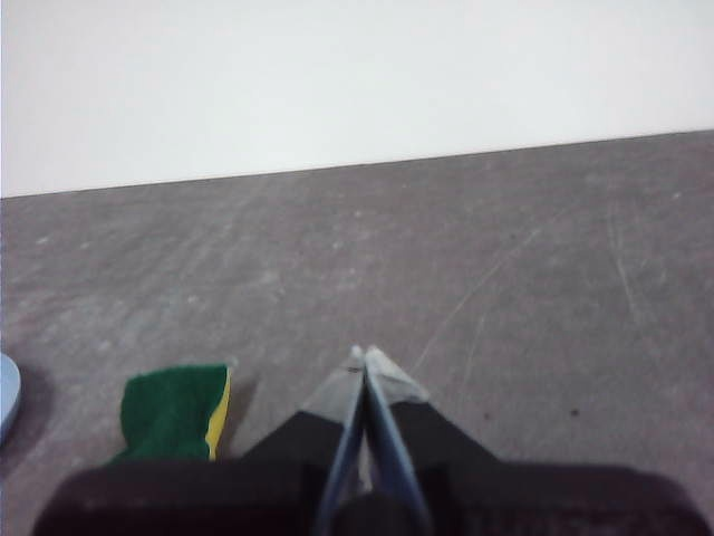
> The spot at pixel (314,153): less than 20 in from camera?
No
> Depth of the spot at pixel (509,395) from the viewer, in inches?
Roughly 13.0 in
> distance from camera to the spot at pixel (389,72), in inches?
Roughly 28.3 in
> What's the camera depth reading for the spot at pixel (189,218), in inches?
Roughly 26.6 in
> Need the camera-distance difference: the spot at pixel (293,36) minus the spot at pixel (694,258). Answer in inches.
Roughly 10.5 in
> Not the pixel distance, the real one: how far is the spot at pixel (189,218) from the spot at pixel (694,258), in inches?
Roughly 22.7 in
> In this picture, how far from the camera is the spot at pixel (95,22), in inches?
Roughly 28.4 in
